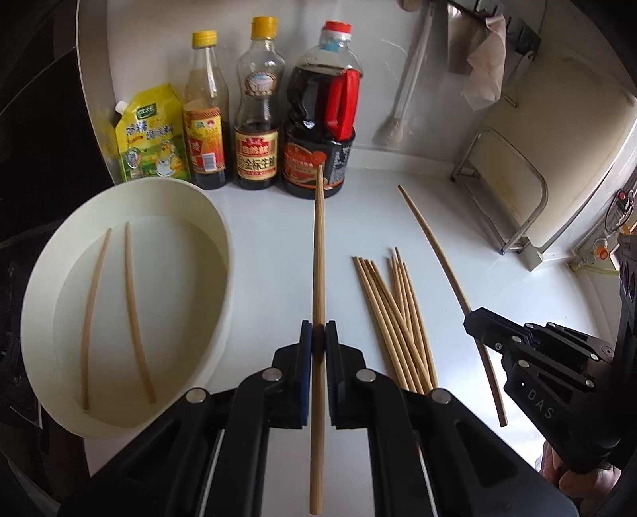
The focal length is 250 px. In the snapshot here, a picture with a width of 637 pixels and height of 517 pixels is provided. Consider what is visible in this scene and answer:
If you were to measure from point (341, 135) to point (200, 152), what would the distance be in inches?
7.55

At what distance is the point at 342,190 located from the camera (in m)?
0.38

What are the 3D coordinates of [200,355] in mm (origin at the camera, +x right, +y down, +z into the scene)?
(-106, 80, 192)

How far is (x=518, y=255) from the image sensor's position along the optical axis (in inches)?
14.84

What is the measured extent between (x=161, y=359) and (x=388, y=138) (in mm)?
460

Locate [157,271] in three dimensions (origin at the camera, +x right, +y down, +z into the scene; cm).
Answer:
(-17.9, 0.5, 23.0)

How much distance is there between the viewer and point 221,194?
1.130 ft

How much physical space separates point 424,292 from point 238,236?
0.825 feet

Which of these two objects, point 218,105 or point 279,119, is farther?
point 279,119

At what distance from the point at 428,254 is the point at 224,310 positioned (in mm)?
289

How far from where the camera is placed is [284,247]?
30.3cm

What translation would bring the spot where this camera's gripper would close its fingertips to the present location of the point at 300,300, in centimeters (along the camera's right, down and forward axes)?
(-1.9, 0.2, 13.5)

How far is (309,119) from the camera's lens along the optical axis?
0.874 feet

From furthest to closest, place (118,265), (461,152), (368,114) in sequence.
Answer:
(461,152), (368,114), (118,265)

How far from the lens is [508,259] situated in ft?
1.19

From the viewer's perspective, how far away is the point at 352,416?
0.07m

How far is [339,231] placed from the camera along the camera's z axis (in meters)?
0.33

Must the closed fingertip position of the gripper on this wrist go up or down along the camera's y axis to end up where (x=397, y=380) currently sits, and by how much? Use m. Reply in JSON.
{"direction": "down", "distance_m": 0.085}

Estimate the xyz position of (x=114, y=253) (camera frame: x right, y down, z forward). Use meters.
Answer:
(-0.260, -0.017, 0.230)

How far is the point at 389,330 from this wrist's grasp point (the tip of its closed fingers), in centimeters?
14.7

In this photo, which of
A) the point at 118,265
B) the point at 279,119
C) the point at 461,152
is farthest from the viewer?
the point at 461,152

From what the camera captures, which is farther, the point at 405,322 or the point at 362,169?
the point at 362,169

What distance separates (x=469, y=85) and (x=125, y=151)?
0.56 metres

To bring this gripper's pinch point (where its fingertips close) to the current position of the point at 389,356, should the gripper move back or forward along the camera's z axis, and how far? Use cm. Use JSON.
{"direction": "forward", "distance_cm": 11.1}

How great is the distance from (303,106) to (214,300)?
0.797 ft

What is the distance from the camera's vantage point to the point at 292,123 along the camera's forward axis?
27.8cm

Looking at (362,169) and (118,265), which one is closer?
(118,265)
